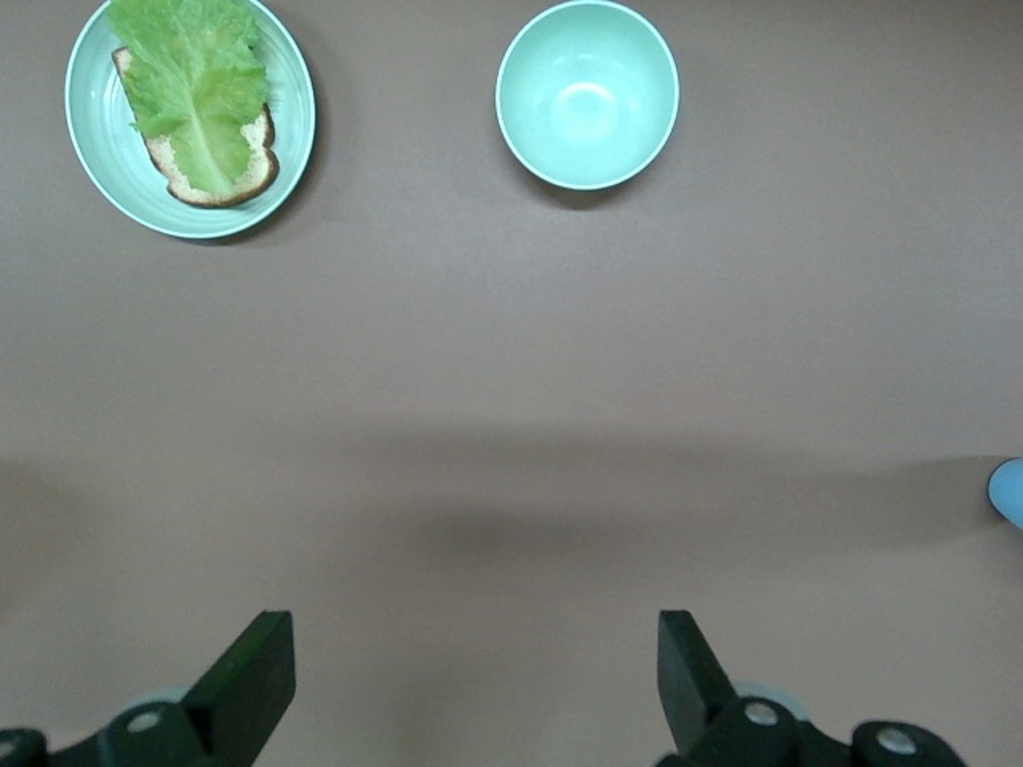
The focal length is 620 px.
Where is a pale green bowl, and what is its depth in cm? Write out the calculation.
Pixel: (587, 79)
Edge pixels: (523, 29), (651, 158)
Span in pixels = sqrt((651 - 523)^2 + (158 - 29)^2) = 182 px
Physical span: about 13.4 cm
Depth = focal length * physical span / span in pixels = 620 * 13.4 / 182 = 45.6 cm
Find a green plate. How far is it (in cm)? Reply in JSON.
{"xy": [107, 144], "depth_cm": 50.7}
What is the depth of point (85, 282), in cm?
53.8
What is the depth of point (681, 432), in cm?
54.6
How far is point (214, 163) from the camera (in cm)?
47.7
